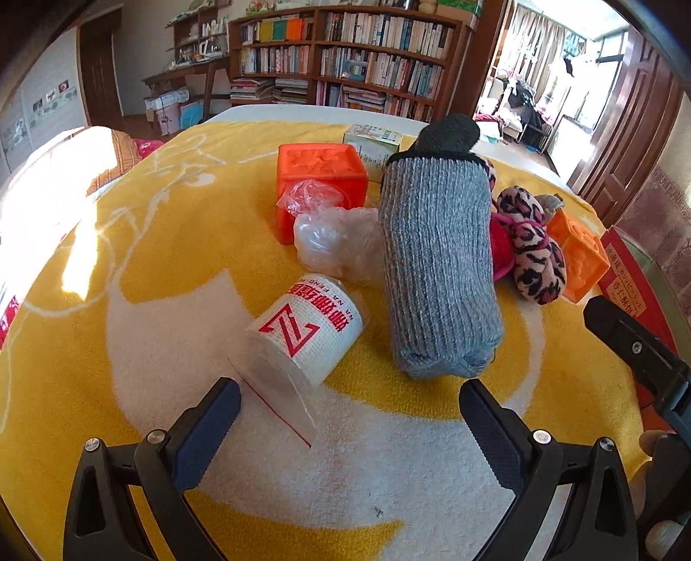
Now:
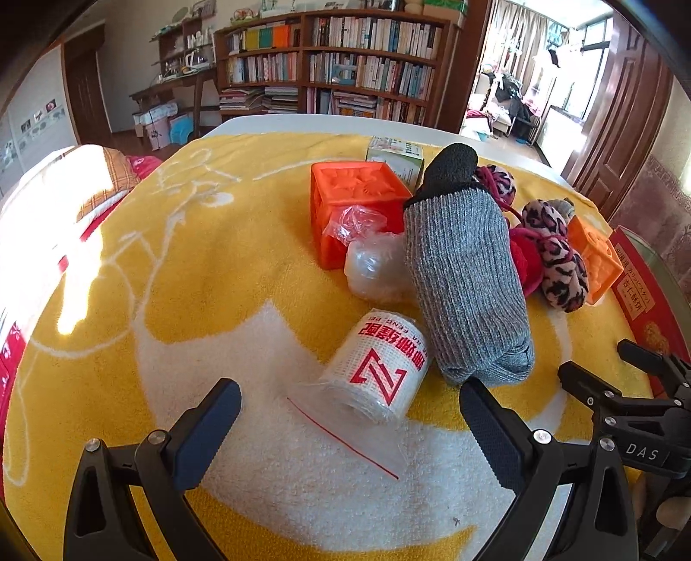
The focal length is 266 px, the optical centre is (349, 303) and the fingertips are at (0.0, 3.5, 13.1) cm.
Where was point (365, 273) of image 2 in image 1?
[307, 244]
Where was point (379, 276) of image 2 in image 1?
[322, 248]
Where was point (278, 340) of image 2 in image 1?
[226, 305]
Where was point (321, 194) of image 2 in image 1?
[281, 171]
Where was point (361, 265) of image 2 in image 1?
[303, 236]
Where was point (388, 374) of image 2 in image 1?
[297, 327]
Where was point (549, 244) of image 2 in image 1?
[521, 229]
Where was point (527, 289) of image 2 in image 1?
[495, 275]
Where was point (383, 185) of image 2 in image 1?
[343, 165]
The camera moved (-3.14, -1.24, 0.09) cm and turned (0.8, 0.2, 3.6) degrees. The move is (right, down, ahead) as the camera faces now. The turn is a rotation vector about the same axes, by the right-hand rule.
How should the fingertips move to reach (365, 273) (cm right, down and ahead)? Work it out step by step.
Match in image 1: (307, 244)
Lens distortion: small
Corrected for the turn = (307, 244) rotated by (-0.8, -0.2, -3.6) degrees = (303, 251)
Disparity in x = 303 - 365 = -62 px
Pixels from centre = 303 - 349 = -46 px
Depth = (focal length * move right - pixels from centre * move ahead) / disparity = (266 * (-3.14) - (-46) * 0.09) / (-62) = (-835.24 - (-4.14)) / (-62) = -831.1 / (-62) = 13.4 cm
Right of the camera = (x - centre x) * depth / focal length = (365 - 349) * 13.4 / 266 = 0.8 cm
Down from the camera = (y - centre y) * depth / focal length = (273 - 303) * 13.4 / 266 = -1.5 cm
Offset = (right, down, depth) - fingertips = (0.8, -1.5, 13.4) - (0.0, 3.5, 13.1) = (0.8, -5.0, 0.3) cm
If I closed now, would that point be between the fingertips? no
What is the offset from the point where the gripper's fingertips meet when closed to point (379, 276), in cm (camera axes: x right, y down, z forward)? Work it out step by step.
Match in image 1: (322, 248)
Lens distortion: small
Corrected for the turn = (322, 248) rotated by (-0.8, -0.2, -3.6) degrees = (318, 254)
Disparity in x = 318 - 379 = -61 px
Pixels from centre = 318 - 349 = -31 px
Depth = (focal length * move right - pixels from centre * move ahead) / disparity = (266 * (-3.14) - (-31) * 0.09) / (-61) = (-835.24 - (-2.79)) / (-61) = -832.45 / (-61) = 13.6 cm
Right of the camera = (x - centre x) * depth / focal length = (379 - 349) * 13.6 / 266 = 1.5 cm
Down from the camera = (y - centre y) * depth / focal length = (276 - 303) * 13.6 / 266 = -1.4 cm
Offset = (right, down, depth) - fingertips = (1.5, -1.4, 13.6) - (0.0, 3.5, 13.1) = (1.5, -4.9, 0.5) cm
If I closed now, would that point be between the fingertips? no
